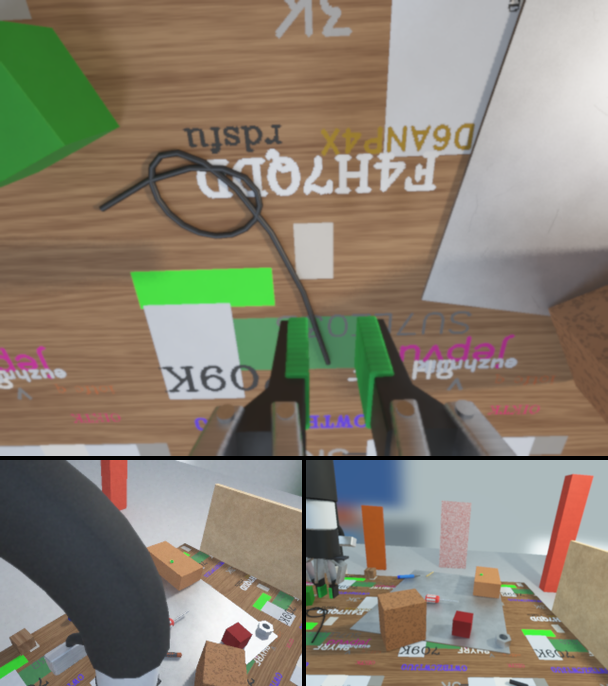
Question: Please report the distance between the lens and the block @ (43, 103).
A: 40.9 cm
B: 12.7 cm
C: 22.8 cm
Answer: B

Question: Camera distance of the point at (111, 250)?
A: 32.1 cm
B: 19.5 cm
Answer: B

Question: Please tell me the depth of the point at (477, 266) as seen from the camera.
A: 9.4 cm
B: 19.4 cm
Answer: B

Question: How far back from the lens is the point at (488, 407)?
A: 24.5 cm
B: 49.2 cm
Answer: A

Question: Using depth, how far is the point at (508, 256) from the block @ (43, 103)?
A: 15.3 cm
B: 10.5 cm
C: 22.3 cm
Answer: C

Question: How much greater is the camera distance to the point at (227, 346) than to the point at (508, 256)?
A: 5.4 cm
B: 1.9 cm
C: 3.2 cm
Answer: C

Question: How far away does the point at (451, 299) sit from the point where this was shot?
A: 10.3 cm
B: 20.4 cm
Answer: B

